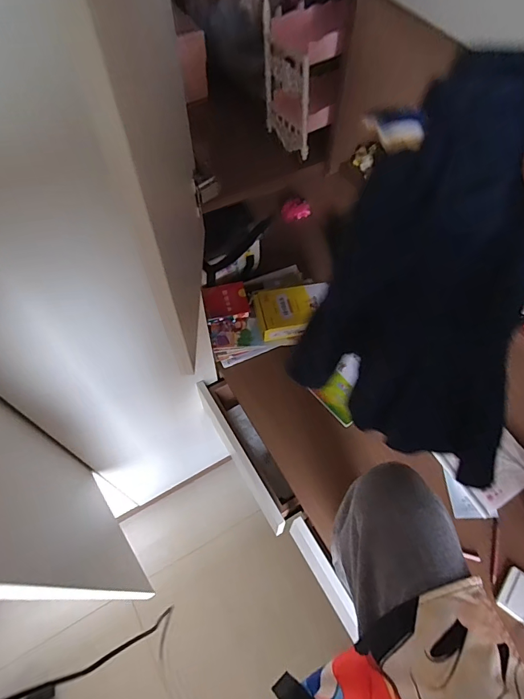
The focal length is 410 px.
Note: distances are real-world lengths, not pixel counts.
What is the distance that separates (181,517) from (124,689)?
26.08 inches

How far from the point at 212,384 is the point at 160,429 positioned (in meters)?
0.22

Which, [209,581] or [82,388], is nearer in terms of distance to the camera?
[82,388]

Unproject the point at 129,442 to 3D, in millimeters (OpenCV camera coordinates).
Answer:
(-379, 270, 1181)

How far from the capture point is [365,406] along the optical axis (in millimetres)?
403

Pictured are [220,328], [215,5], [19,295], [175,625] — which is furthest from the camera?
[175,625]

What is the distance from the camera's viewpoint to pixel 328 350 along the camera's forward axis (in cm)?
43.3

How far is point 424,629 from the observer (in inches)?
15.46

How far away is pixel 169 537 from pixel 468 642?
1715 mm

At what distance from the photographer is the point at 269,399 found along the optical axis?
1.00m

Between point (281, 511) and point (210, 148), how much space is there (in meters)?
0.86

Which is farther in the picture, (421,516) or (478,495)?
(478,495)

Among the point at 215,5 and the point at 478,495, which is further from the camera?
the point at 478,495

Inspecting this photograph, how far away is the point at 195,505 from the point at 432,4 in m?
1.94

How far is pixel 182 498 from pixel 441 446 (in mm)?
1785

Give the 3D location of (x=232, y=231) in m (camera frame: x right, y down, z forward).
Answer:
(-0.082, -0.331, 1.180)

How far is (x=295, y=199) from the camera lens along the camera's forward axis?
1380 millimetres

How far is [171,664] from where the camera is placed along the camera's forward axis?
138.7cm

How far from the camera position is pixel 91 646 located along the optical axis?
1493mm

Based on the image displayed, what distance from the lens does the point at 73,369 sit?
0.81 meters

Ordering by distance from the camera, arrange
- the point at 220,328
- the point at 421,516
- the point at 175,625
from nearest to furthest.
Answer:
the point at 421,516
the point at 220,328
the point at 175,625

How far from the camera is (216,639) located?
1.48 metres

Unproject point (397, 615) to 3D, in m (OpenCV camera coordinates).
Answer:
(0.146, 0.287, 0.424)
